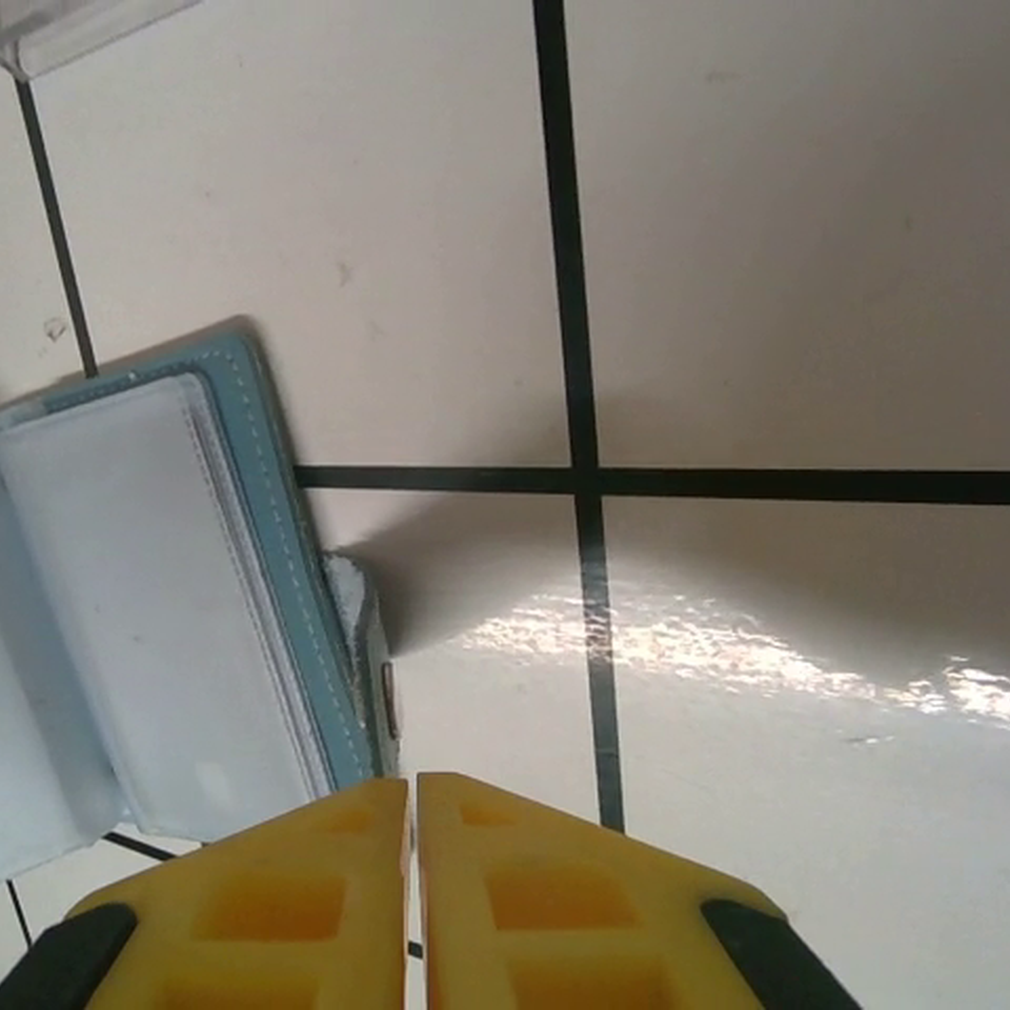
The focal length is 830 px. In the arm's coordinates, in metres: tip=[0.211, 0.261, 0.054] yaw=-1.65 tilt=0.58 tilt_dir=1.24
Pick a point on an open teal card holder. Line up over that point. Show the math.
Open teal card holder: pixel (41, 634)
Where the gripper would land: (562, 659)
Gap right in the image ≈ -0.112 m
Gap up in the image ≈ -0.017 m (measured parallel to the ground, though from here the point appears above the landing spot)
Image right, in the arm's axes = (cos(yaw), sin(yaw)) = (cos(-1.65), sin(-1.65)) = (-0.079, -0.997)
Image up, in the arm's axes = (-sin(yaw), cos(yaw)) = (0.997, -0.079)
Move = gap right * image right + gap up * image up = -0.112 * (-0.079, -0.997) + (-0.017) * (0.997, -0.079) = (-0.008, 0.113) m
New position = tip + move = (0.211, 0.261) + (-0.008, 0.113) = (0.203, 0.374) m
Distance to move = sqrt((-0.008)^2 + 0.113^2) = 0.113 m
Lined up before the move (within 0.02 m)? 0.113 >= 0.02, so no
